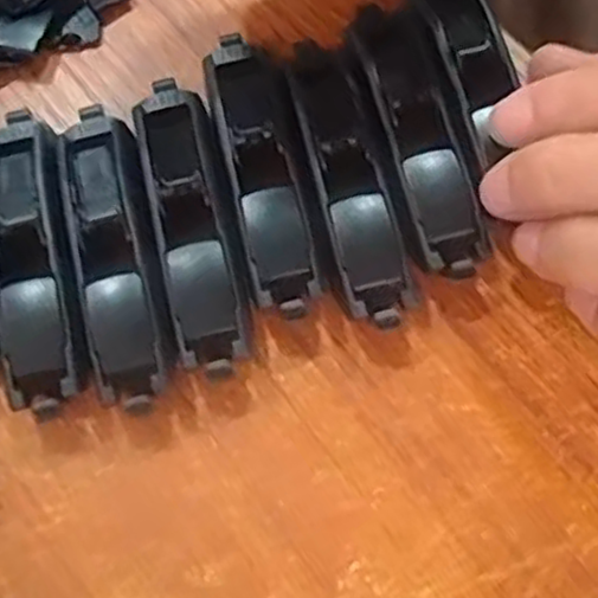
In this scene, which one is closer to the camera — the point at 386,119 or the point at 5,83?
the point at 386,119

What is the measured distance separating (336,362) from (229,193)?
0.045m

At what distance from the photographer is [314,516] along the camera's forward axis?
7.27 inches

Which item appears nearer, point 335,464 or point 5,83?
point 335,464

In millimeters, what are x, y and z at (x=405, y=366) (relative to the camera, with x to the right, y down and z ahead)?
(23, 14, 192)

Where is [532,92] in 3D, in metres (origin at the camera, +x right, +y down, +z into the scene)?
(0.049, -0.043, 0.174)

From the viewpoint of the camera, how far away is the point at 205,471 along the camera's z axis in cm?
18.7

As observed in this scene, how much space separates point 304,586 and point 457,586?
3.1 cm

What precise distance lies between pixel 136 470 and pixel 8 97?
10.1 cm

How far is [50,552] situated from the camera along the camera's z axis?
183 millimetres

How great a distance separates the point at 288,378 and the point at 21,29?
112 millimetres

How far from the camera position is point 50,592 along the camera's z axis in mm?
181

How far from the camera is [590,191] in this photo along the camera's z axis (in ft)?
0.488

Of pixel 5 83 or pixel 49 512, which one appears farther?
pixel 5 83

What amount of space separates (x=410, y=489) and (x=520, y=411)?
2.9 centimetres

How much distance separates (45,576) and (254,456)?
0.049 m

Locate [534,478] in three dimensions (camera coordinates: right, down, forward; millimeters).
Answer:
(49, 37, 186)

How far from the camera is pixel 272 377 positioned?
19.2cm

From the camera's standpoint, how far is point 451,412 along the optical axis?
0.621ft

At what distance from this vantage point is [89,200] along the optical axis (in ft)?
0.631

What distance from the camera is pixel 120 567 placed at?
0.183 meters
